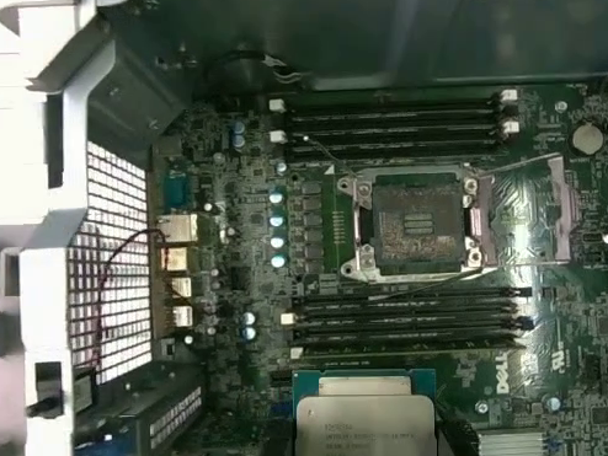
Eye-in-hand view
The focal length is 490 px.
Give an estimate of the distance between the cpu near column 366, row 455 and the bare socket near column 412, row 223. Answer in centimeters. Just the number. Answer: 19.5
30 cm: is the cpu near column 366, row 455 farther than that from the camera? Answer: no
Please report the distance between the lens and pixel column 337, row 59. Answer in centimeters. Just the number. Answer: 28.7
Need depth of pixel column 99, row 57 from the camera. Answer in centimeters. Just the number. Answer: 19.8
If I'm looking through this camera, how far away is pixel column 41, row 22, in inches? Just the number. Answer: 7.4
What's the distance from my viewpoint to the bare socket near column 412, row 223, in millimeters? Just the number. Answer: 315
